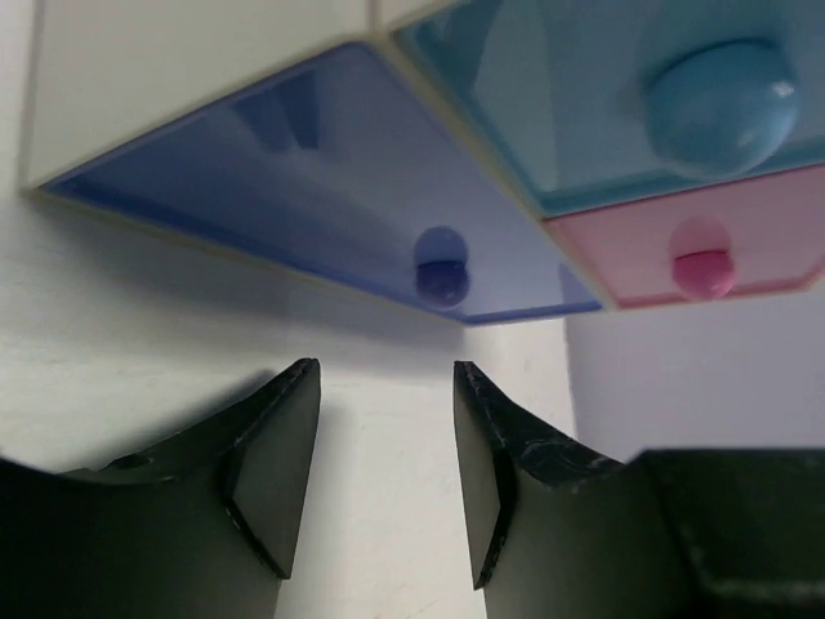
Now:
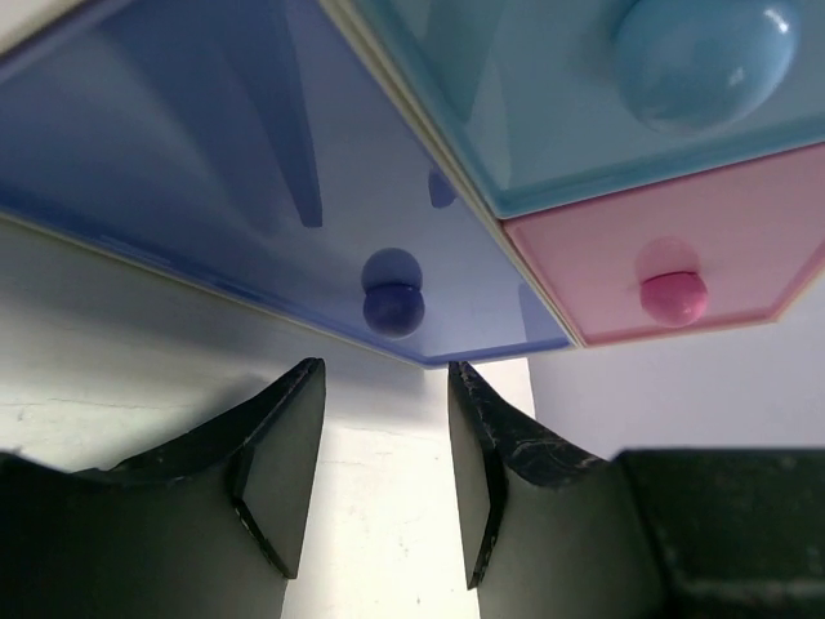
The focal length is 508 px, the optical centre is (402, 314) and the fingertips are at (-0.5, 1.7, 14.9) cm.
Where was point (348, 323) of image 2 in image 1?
[398, 290]
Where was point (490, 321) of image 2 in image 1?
[531, 286]
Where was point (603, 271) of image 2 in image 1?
[636, 255]
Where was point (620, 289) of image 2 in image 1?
[653, 264]
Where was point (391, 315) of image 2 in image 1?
[439, 289]
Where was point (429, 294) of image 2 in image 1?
[476, 265]
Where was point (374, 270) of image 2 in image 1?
[425, 248]
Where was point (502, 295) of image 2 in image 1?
[543, 265]
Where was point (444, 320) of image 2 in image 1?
[488, 285]
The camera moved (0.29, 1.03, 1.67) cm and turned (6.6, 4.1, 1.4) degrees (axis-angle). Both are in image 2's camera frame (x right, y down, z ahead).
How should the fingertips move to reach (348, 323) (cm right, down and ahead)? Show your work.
In image 1: (398, 290)
Lens distortion: small
Without the rotation = (398, 290) rotated by (-6.6, -4.1, -1.4) degrees = (362, 349)
Disparity in y = 349 - 323 = 26 px
Pixels from centre = 349 - 314 = 35 px
Depth = (focal length * move down - pixels from centre * move ahead) / disparity = (508 * 1.03 - 35 * 1.67) / 26 = (523.24 - 58.45) / 26 = 464.79 / 26 = 17.9 cm
Right of the camera = (x - centre x) * depth / focal length = (348 - 402) * 17.9 / 508 = -1.9 cm
Down from the camera = (y - centre y) * depth / focal length = (323 - 314) * 17.9 / 508 = 0.3 cm
From the fingertips = (right, down, depth) - fingertips = (-1.9, 0.3, 17.9) - (-0.5, 1.7, 14.9) = (-1.4, -1.4, 3.0) cm
Between the fingers? no
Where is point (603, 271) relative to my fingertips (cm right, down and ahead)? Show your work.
In image 1: (636, 255)
Lens distortion: small
Without the rotation = (636, 255) rotated by (-6.6, -4.1, -1.4) degrees = (591, 310)
Disparity in y = 310 - 271 = 39 px
Pixels from centre = 310 - 314 = -4 px
Depth = (focal length * move down - pixels from centre * move ahead) / disparity = (508 * 1.03 - (-4) * 1.67) / 39 = (523.24 - (-6.68)) / 39 = 529.92 / 39 = 13.6 cm
Right of the camera = (x - centre x) * depth / focal length = (603 - 402) * 13.6 / 508 = 5.4 cm
Down from the camera = (y - centre y) * depth / focal length = (271 - 314) * 13.6 / 508 = -1.2 cm
From the fingertips = (right, down, depth) - fingertips = (5.4, -1.2, 13.6) - (-0.5, 1.7, 14.9) = (5.9, -2.9, -1.3) cm
Between the fingers? no
